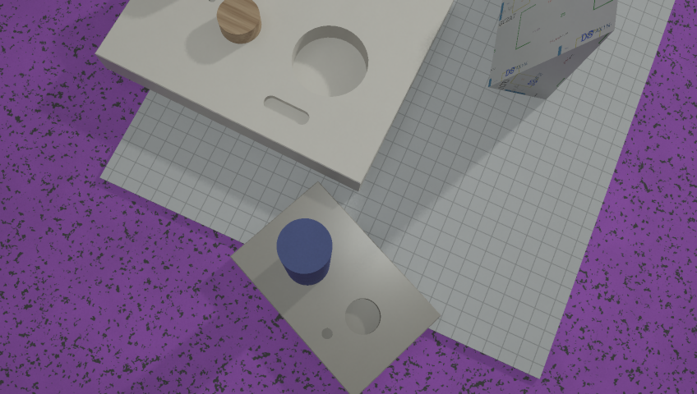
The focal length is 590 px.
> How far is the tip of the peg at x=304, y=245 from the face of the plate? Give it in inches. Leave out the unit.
2.8
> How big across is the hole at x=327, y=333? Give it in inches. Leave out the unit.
0.2
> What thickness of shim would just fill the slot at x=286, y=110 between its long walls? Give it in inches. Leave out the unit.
0.3
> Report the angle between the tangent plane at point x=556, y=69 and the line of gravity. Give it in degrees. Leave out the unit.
0
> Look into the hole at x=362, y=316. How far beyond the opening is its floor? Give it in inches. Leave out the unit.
0.2
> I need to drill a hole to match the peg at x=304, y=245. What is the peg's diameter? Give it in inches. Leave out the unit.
1.0
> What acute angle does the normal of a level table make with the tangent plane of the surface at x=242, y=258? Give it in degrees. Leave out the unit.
90
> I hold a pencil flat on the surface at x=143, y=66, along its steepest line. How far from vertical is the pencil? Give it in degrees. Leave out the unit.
90
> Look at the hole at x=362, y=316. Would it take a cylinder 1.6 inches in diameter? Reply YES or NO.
NO
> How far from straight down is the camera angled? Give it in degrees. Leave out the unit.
13
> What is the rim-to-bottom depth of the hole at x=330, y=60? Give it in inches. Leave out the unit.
0.6
